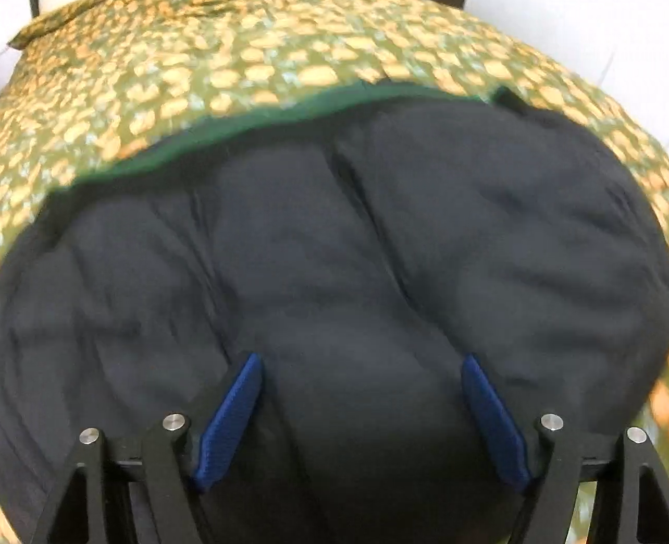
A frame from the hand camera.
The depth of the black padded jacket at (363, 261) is 139 mm.
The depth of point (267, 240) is 146 mm.
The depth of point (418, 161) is 159 mm.
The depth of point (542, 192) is 142 mm.
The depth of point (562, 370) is 105 mm.
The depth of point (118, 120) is 310 mm.
